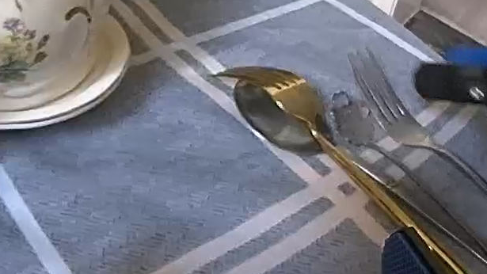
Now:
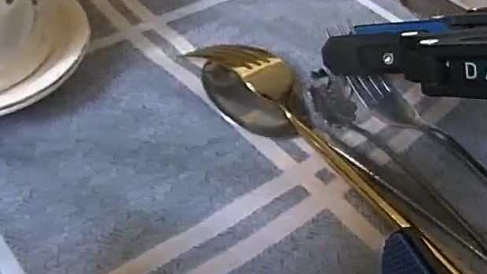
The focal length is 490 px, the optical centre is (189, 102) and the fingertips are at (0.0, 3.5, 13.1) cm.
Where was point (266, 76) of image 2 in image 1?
[293, 96]
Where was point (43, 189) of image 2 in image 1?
[87, 196]
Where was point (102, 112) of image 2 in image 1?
[140, 125]
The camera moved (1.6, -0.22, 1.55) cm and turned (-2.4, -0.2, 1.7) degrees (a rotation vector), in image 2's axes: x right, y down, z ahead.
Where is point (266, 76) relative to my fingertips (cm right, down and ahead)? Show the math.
Same point in image 1: (293, 96)
Lens distortion: too large to triangulate
Estimated depth ~ 20.5 cm
Right of the camera = (x - centre x) * depth / focal length = (266 - 189) * 20.5 / 490 = 3.2 cm
Down from the camera = (y - centre y) * depth / focal length = (76 - 102) * 20.5 / 490 = -1.1 cm
From the fingertips = (right, down, depth) - fingertips = (3.2, -1.1, 20.5) - (0.0, 3.5, 13.1) = (3.2, -4.6, 7.4) cm
Is that point where the fingertips would close? no
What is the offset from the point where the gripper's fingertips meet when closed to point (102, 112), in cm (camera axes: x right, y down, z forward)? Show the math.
Same point in image 1: (140, 125)
Lens distortion: small
With the camera's turn undone = (140, 125) rotated by (2.4, 0.2, -1.7) degrees = (142, 106)
Parallax in x = 142 - 102 = 40 px
Pixels from centre = 142 - 189 = -47 px
Depth = (focal length * move right - pixels from centre * move ahead) / parallax = (490 * 1.6 - (-47) * 1.55) / 40 = (784 - (-72.85)) / 40 = 856.85 / 40 = 21.4 cm
Right of the camera = (x - centre x) * depth / focal length = (102 - 189) * 21.4 / 490 = -3.8 cm
Down from the camera = (y - centre y) * depth / focal length = (112 - 102) * 21.4 / 490 = 0.4 cm
From the fingertips = (right, down, depth) - fingertips = (-3.8, 0.4, 21.4) - (0.0, 3.5, 13.1) = (-3.8, -3.1, 8.3) cm
Is that point where the fingertips would close? no
